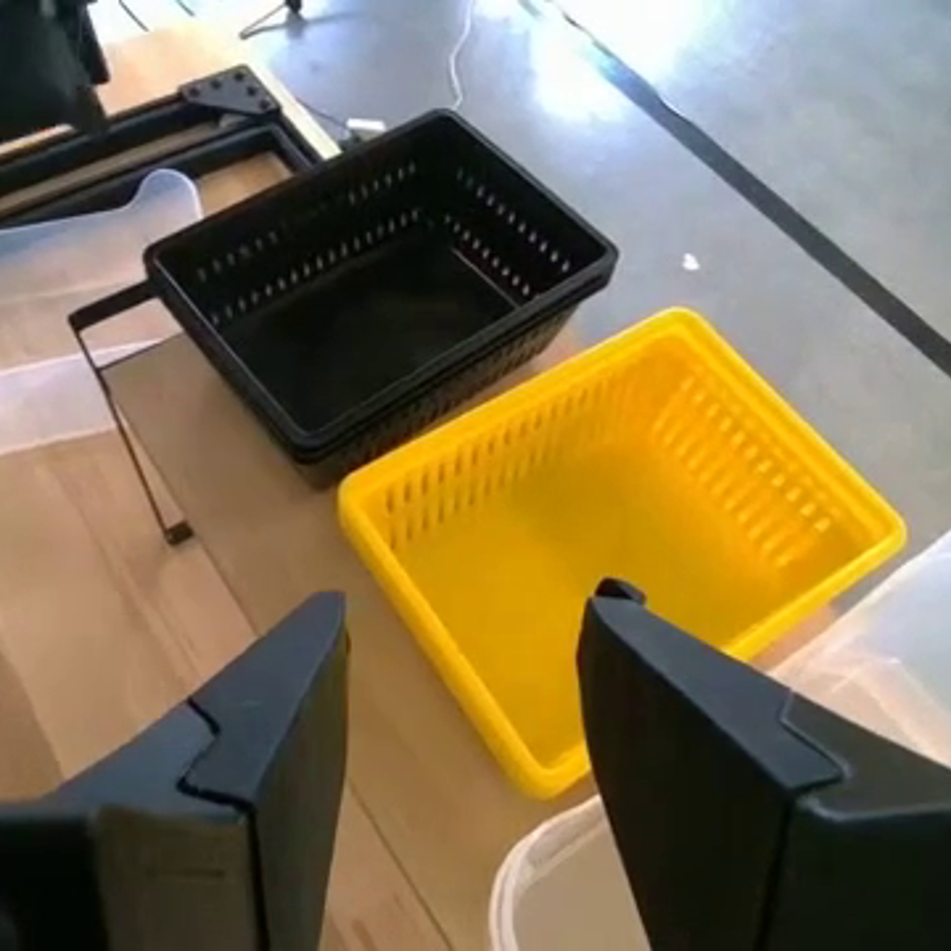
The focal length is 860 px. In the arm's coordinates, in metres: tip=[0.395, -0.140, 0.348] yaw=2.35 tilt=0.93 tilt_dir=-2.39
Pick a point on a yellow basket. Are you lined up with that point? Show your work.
Yellow basket: pixel (640, 471)
Where the gripper would land, going straight down: (400, 875)
Offset right in the image: about 0.099 m
Offset up in the image: about 0.150 m
Image right, in the arm's axes = (cos(yaw), sin(yaw)) = (cos(2.35), sin(2.35)) = (-0.703, 0.711)
Image up, in the arm's axes = (-sin(yaw), cos(yaw)) = (-0.711, -0.703)
Move = offset right * image right + offset up * image up = 0.099 * (-0.703, 0.711) + 0.150 * (-0.711, -0.703) = (-0.176, -0.035) m
Goal = tip + move = (0.395, -0.140) + (-0.176, -0.035) = (0.219, -0.175) m
Distance to move = sqrt((-0.176)^2 + (-0.035)^2) = 0.179 m
Lined up (within 0.02 m)? 0.179 >= 0.02, so no
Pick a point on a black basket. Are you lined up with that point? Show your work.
Black basket: pixel (368, 289)
Where the gripper would land, going straight down: (400, 875)
Offset right in the image: about -0.014 m
Offset up in the image: about 0.268 m
Image right, in the arm's axes = (cos(yaw), sin(yaw)) = (cos(2.35), sin(2.35)) = (-0.703, 0.711)
Image up, in the arm's axes = (-sin(yaw), cos(yaw)) = (-0.711, -0.703)
Move = offset right * image right + offset up * image up = -0.014 * (-0.703, 0.711) + 0.268 * (-0.711, -0.703) = (-0.181, -0.198) m
Goal = tip + move = (0.395, -0.140) + (-0.181, -0.198) = (0.214, -0.338) m
Distance to move = sqrt((-0.181)^2 + (-0.198)^2) = 0.268 m
Lined up (within 0.02 m)? 0.268 >= 0.02, so no
